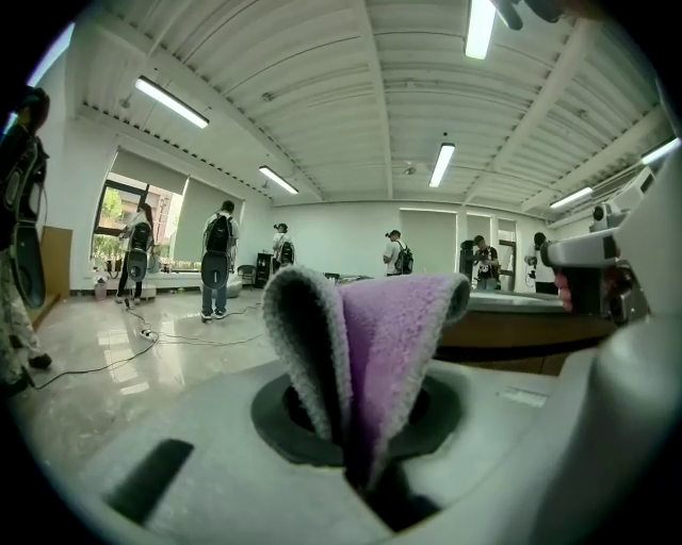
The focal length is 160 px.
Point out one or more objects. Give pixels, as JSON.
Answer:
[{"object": "cloth", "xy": [372, 351]}]

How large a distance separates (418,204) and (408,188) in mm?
532

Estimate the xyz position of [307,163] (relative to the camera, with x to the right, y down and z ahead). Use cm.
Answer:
(-78.6, -213.8, 294.4)

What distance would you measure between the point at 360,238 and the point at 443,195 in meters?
2.455

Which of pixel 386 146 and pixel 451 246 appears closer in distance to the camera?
pixel 386 146

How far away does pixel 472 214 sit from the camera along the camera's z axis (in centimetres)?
356.3

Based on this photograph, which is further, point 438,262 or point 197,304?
point 438,262

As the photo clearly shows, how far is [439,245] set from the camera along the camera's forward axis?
380.5 centimetres

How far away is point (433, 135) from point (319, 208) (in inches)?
131.33

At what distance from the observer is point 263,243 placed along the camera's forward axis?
189.02 inches

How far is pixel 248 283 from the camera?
4.261 meters

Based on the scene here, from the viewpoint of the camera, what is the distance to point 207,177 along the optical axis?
276.2 cm

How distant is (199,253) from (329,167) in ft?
11.954

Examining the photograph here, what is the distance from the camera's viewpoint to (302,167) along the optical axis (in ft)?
10.162

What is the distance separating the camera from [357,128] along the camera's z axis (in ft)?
6.468

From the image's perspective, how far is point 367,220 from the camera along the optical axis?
4.175 metres

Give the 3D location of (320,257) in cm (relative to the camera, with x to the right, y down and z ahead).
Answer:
(-70.4, -27.8, 442.5)
